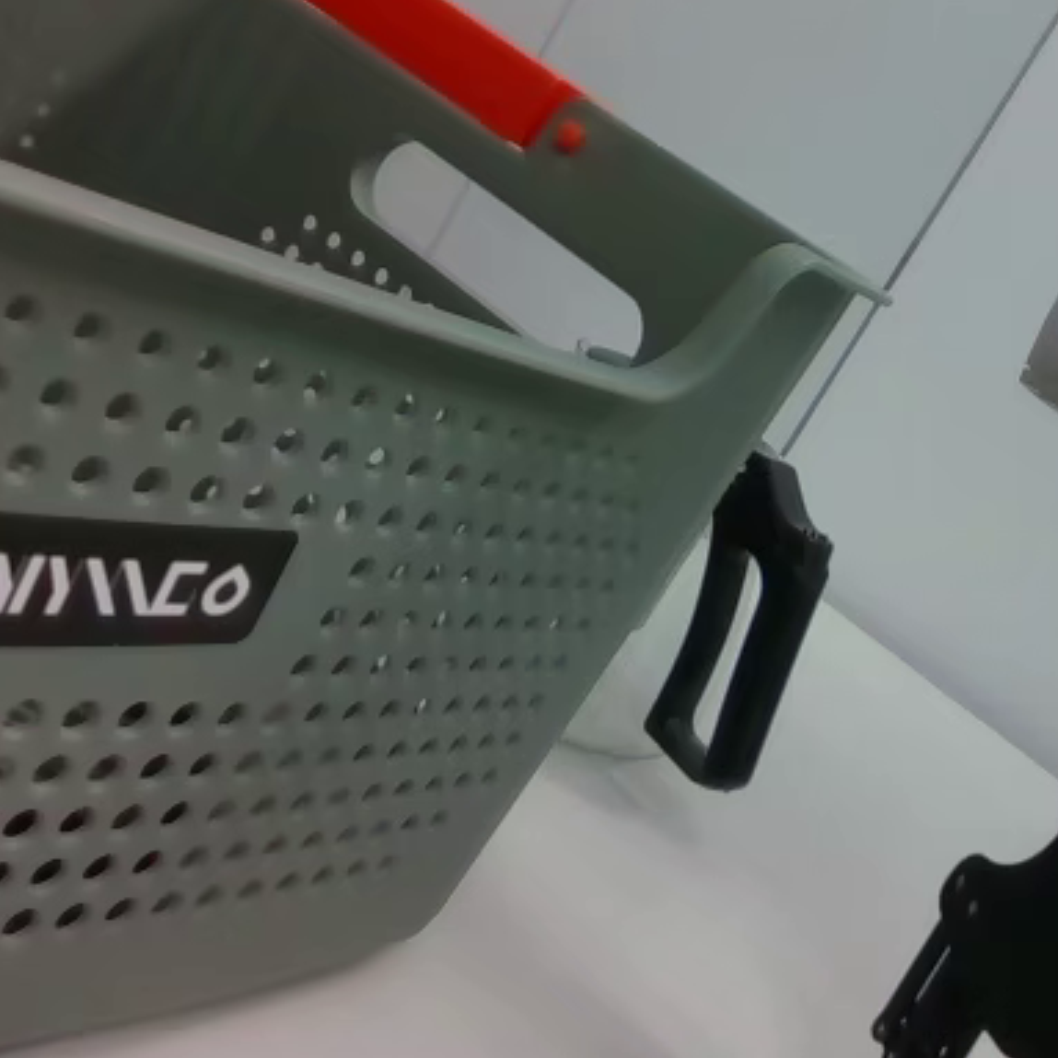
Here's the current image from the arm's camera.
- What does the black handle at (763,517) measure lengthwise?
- Roughly 0.106 m at its longest.
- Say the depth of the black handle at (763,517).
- It's about 0.545 m away.
